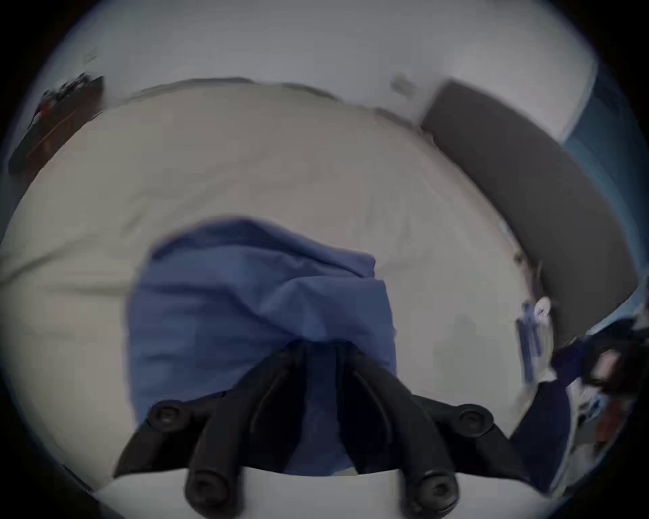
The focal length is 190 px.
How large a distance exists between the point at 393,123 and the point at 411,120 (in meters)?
0.34

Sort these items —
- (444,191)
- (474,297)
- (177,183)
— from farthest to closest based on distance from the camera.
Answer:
(444,191) > (474,297) > (177,183)

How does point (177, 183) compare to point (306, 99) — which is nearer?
point (177, 183)

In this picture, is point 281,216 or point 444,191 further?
point 444,191

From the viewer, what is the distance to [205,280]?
0.483 feet

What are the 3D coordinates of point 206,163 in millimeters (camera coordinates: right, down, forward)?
(-181, -149, 233)

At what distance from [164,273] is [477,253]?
1.705ft

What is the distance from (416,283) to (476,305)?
0.14 metres

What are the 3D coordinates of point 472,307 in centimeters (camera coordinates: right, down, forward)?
(23.1, 7.5, 23.9)

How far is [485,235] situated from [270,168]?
0.55m

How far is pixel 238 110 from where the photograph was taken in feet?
1.26

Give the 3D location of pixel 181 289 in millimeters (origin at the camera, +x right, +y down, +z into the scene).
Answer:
(-129, 26, 142)

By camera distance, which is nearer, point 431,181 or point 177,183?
point 177,183

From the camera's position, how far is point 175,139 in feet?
0.82

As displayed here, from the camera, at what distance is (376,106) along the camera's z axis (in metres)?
0.94

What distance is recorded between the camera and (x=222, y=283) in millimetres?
147

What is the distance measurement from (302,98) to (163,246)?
796 mm

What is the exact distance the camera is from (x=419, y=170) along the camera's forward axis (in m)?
0.48

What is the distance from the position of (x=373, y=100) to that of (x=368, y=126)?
60.1 cm

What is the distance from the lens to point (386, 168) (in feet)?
1.31

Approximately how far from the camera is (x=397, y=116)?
3.276 ft

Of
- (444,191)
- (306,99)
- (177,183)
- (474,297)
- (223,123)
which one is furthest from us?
(306,99)

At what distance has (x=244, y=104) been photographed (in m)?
0.42
